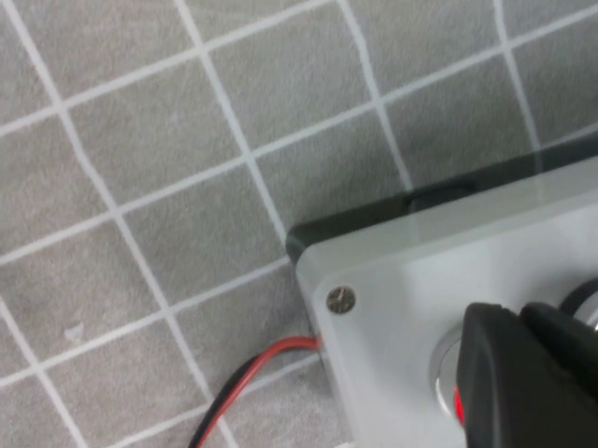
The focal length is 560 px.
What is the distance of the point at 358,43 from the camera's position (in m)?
0.19

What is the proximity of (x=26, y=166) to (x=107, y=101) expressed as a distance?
0.109 feet

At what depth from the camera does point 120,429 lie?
0.20 metres

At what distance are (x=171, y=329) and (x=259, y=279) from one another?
0.04m

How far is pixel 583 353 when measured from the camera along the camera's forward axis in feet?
0.31

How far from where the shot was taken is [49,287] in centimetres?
19.1

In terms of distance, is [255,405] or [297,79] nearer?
[297,79]

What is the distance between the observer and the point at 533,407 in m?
0.08

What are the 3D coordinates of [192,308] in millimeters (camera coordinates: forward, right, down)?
(197, -35, 27)

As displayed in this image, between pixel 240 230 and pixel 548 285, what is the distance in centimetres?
9.9

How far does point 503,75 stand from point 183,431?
16.7 cm

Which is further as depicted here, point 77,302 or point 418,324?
point 77,302

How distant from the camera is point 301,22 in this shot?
0.18 m

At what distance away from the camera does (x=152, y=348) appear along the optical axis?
199 mm

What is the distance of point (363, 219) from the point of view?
19.6 cm

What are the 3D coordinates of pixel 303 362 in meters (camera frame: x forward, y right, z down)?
(0.206, 0.004, 0.048)

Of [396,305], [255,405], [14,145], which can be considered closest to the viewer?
[396,305]

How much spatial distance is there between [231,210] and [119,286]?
46 mm

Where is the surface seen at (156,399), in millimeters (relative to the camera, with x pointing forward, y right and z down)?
(202, -49, 60)

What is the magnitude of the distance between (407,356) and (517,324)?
38 mm

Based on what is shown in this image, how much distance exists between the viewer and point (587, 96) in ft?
0.64

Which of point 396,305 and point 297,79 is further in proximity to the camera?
point 297,79

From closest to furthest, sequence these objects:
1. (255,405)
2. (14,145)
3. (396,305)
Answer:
(396,305) → (14,145) → (255,405)
